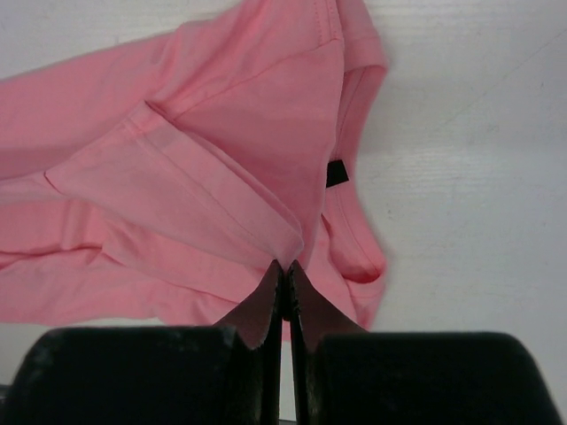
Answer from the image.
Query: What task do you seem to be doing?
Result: Folding or arranging a pink garment
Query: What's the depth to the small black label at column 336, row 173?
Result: 22.8 centimeters.
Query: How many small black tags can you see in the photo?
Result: There is one small black tag.
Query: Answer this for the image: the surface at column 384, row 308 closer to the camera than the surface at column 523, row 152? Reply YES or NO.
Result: NO.
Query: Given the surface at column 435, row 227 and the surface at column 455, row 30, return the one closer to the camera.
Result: The surface at column 455, row 30.
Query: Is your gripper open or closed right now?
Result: My gripper is closed.
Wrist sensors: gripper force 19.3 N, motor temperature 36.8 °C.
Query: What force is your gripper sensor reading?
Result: My gripper force sensor reads 19.3 N.
